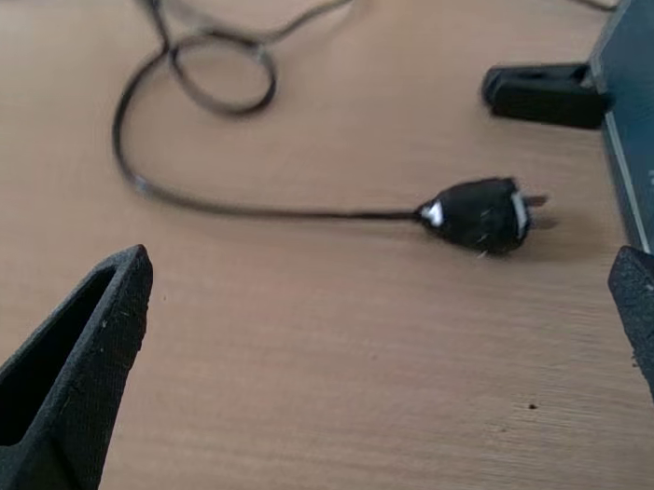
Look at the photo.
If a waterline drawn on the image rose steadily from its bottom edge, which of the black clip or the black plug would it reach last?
The black clip
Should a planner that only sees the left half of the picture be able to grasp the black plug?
No
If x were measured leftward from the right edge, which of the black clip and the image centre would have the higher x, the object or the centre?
The centre
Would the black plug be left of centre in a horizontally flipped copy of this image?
Yes
